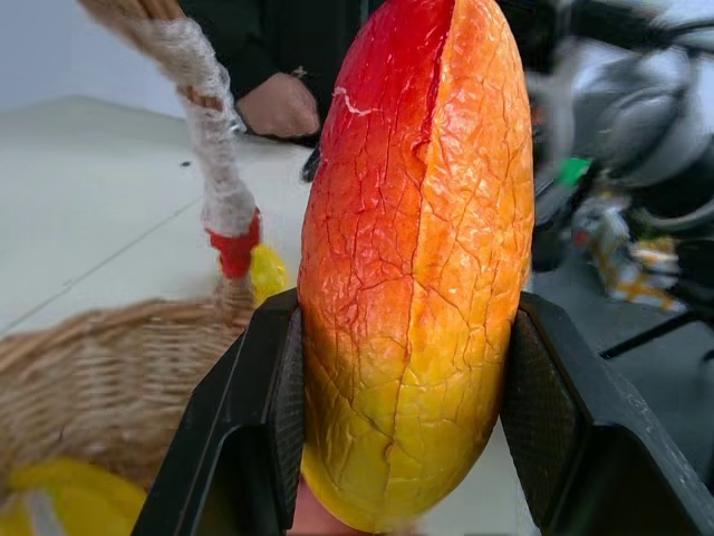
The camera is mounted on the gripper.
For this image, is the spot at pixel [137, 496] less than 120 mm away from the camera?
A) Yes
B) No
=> B) No
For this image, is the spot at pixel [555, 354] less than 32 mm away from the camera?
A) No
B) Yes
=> A) No
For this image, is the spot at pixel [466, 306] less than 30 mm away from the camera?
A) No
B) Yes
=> A) No
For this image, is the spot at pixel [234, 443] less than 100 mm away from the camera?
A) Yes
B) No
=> A) Yes
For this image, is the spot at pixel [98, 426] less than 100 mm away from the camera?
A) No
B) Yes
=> A) No
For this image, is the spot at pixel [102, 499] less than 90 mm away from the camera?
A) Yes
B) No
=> B) No
